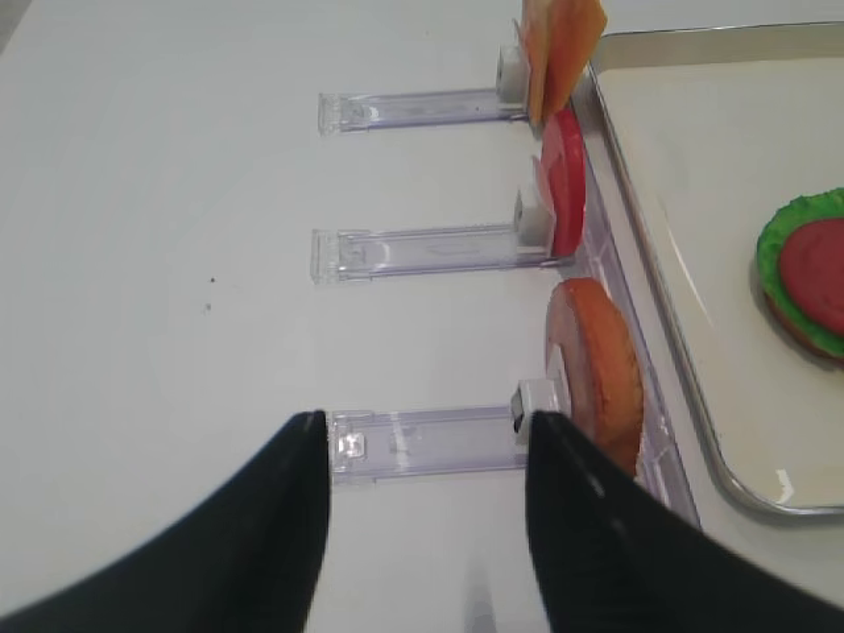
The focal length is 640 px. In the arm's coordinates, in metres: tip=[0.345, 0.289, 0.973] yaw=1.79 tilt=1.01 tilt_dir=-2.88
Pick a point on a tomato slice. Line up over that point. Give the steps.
Tomato slice: pixel (563, 161)
Going straight down, the gripper lands at: (456, 626)
Offset right in the picture ≈ 0.068 m
Offset up in the picture ≈ 0.208 m
Picture right, in the arm's axes = (cos(yaw), sin(yaw)) = (cos(1.79), sin(1.79)) = (-0.217, 0.976)
Picture up, in the arm's axes = (-sin(yaw), cos(yaw)) = (-0.976, -0.217)
Move = offset right * picture right + offset up * picture up = 0.068 * (-0.217, 0.976) + 0.208 * (-0.976, -0.217) = (-0.218, 0.021) m
Target = tip + move = (0.345, 0.289) + (-0.218, 0.021) = (0.127, 0.310) m
Distance to move = sqrt((-0.218)^2 + 0.021^2) = 0.219 m
Already lined up (within 0.02 m)? 0.219 >= 0.02, so no
